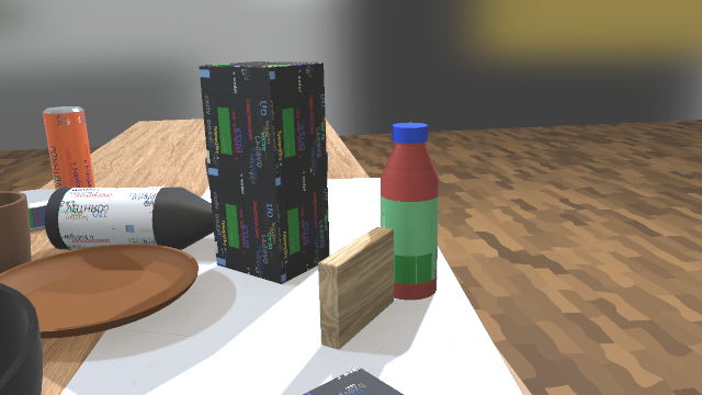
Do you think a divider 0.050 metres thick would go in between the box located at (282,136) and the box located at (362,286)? yes
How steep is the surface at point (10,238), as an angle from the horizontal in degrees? 85 degrees
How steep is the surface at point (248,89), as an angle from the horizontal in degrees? 90 degrees
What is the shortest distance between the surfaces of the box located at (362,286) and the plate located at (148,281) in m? 0.132 metres
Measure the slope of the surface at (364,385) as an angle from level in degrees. 0 degrees
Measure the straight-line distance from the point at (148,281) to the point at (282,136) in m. 0.191 metres
